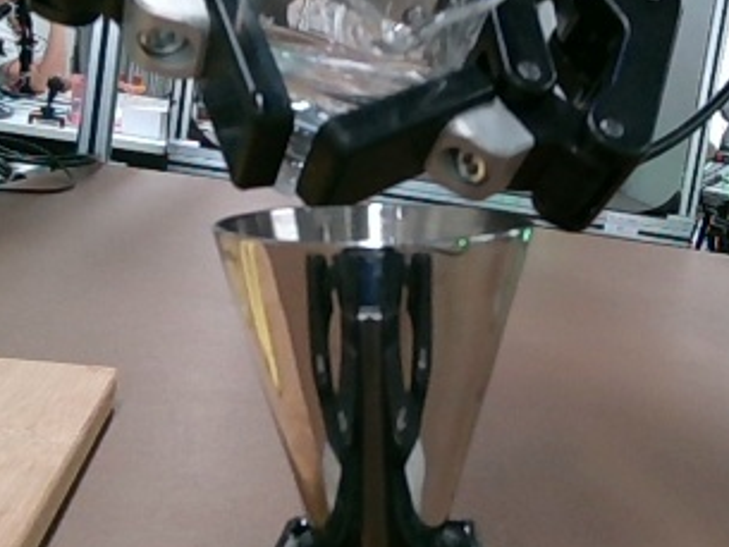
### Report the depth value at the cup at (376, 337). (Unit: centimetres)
12.0

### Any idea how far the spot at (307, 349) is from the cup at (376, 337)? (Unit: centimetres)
1.0

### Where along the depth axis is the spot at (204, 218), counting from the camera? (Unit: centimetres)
107.9

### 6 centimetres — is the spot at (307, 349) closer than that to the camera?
no

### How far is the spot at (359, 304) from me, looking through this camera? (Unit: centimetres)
11.9

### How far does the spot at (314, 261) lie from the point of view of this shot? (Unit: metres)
0.119

